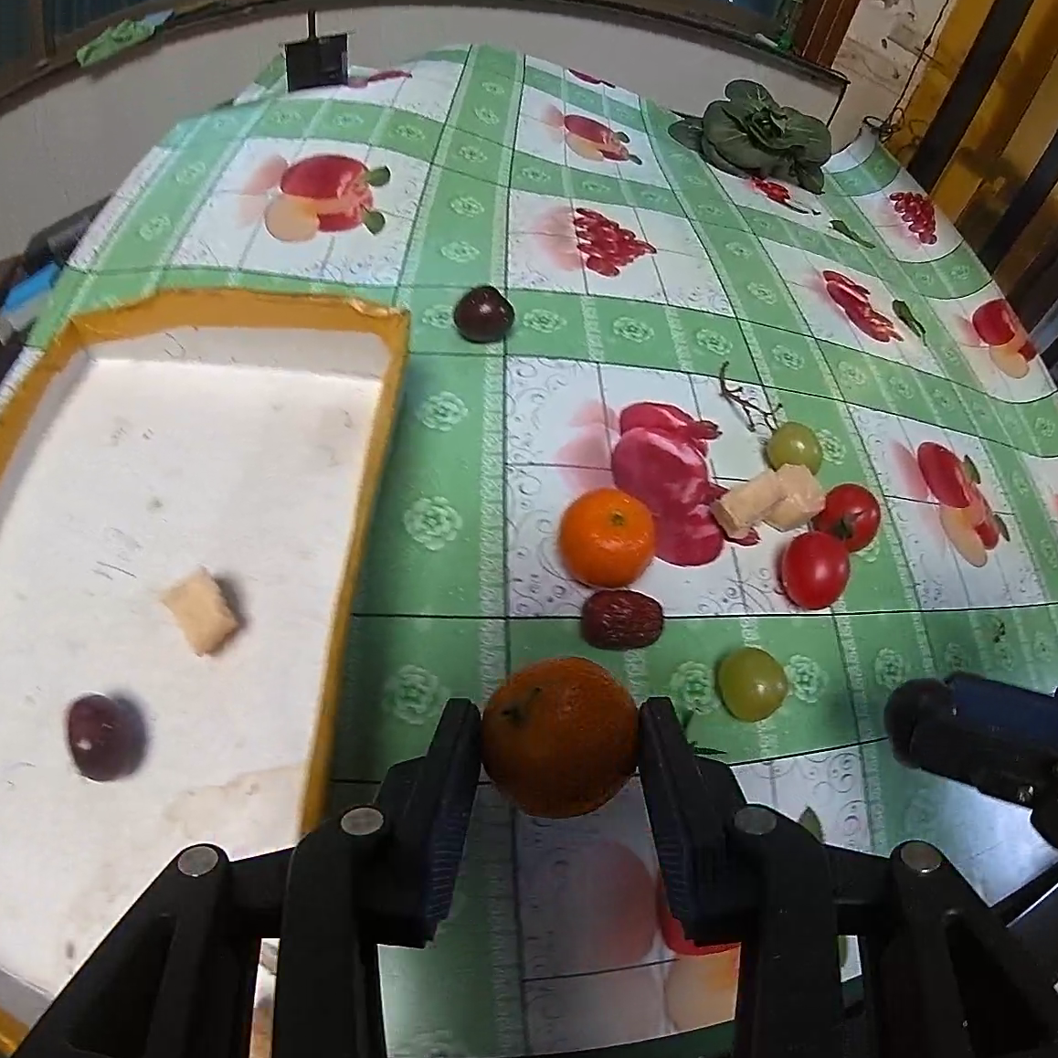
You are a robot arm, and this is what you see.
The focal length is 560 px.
How big is the dark fruit at 618,618 along its longest side?
(A) 0.030 metres
(B) 0.018 metres
(C) 0.050 metres
(A)
How wide is the dark fruit at 618,618 where the fingers would close on it?
(A) 0.020 metres
(B) 0.010 metres
(A)
Please report the distance between the lens and the dark fruit at 618,618.
(A) 0.102 metres
(B) 0.190 metres
(B)
Along the viewing direction, how far away is the yellow-rimmed white tray?
(A) 0.923 metres
(B) 0.202 metres
(C) 0.431 metres
(D) 0.094 metres
(B)
